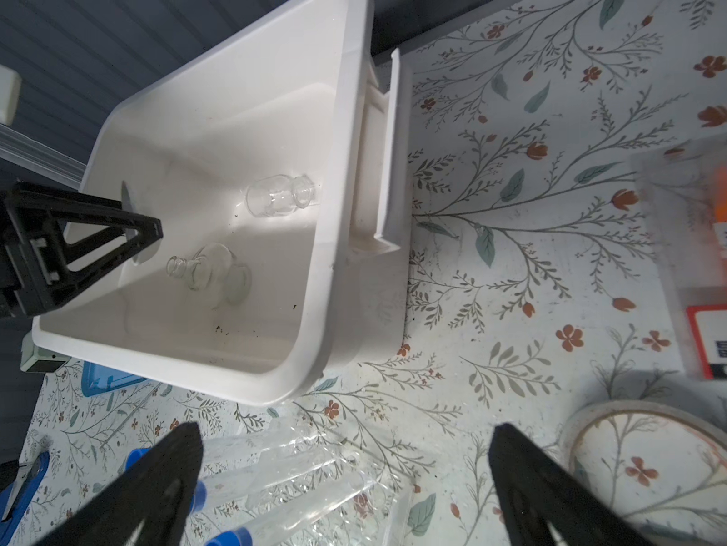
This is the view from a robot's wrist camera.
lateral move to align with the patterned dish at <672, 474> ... right 19.4 centimeters
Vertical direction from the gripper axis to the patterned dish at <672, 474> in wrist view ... down
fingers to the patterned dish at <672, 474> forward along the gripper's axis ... 4.5 centimeters
